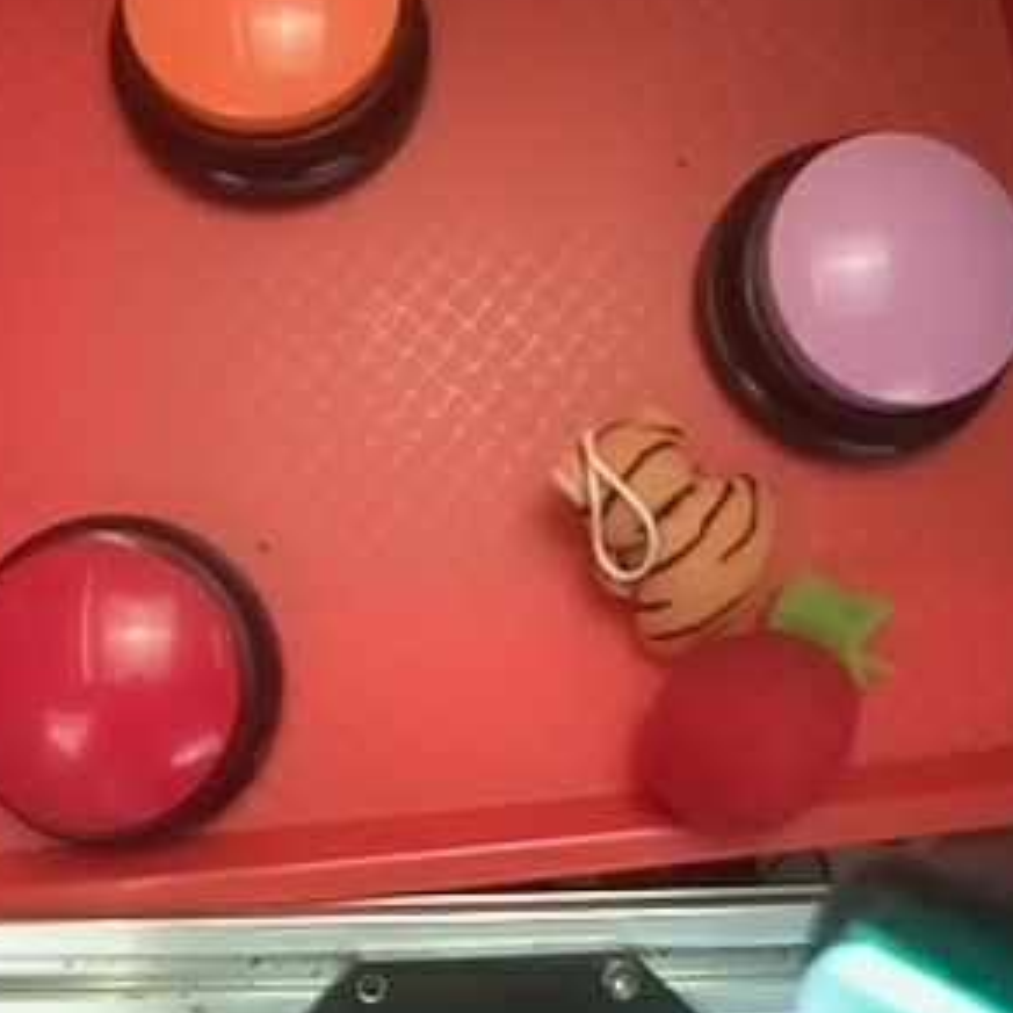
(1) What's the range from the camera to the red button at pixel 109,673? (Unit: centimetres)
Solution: 27.1
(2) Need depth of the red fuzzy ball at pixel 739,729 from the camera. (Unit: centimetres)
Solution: 27.7
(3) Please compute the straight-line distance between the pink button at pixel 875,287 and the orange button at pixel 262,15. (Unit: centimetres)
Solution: 16.8
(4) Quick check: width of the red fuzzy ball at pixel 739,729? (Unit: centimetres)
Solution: 4.7
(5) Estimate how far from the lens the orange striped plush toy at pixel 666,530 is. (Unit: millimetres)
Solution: 279
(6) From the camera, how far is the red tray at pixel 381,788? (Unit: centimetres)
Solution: 30.7
